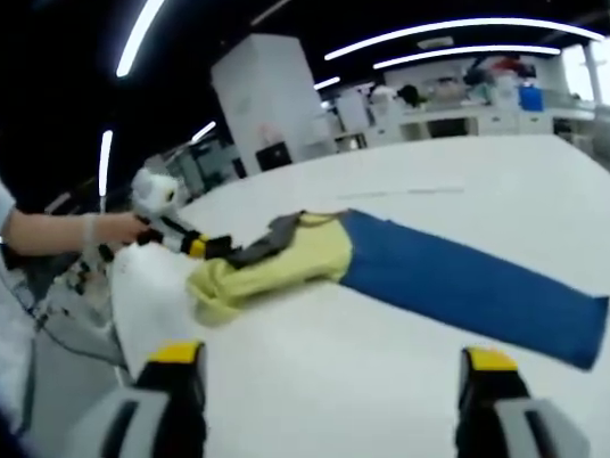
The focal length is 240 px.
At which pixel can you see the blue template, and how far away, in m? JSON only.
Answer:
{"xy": [466, 284], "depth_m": 0.201}

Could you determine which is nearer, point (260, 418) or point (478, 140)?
point (260, 418)

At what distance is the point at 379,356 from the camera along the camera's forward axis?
17.9cm

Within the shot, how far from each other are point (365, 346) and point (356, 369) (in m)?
0.025

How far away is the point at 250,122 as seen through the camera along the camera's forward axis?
115.64 inches

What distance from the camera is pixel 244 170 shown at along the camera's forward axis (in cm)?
360.4

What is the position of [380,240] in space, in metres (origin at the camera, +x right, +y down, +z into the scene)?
(0.110, 0.017, 0.337)

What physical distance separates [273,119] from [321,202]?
8.347ft

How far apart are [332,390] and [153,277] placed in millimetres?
635

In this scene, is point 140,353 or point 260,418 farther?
point 140,353

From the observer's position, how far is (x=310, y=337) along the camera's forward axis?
228 millimetres

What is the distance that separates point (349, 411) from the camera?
141mm

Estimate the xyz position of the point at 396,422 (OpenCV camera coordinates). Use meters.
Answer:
(0.061, 0.137, 0.119)

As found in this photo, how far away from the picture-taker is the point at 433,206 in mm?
375

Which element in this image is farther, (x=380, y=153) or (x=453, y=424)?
(x=380, y=153)

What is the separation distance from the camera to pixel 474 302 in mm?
177

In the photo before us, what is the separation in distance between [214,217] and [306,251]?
68.4 centimetres

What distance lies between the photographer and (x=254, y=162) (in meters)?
3.222
